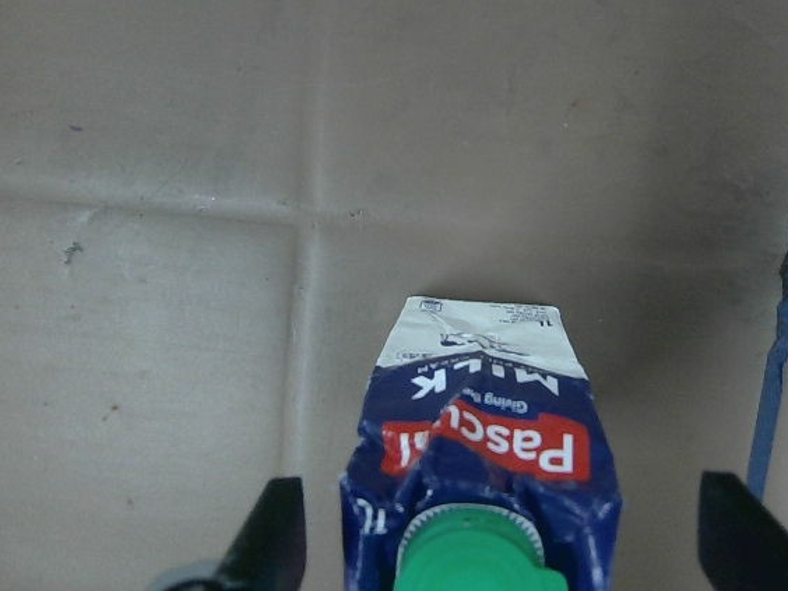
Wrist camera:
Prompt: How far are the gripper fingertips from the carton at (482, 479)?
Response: 1.9 centimetres

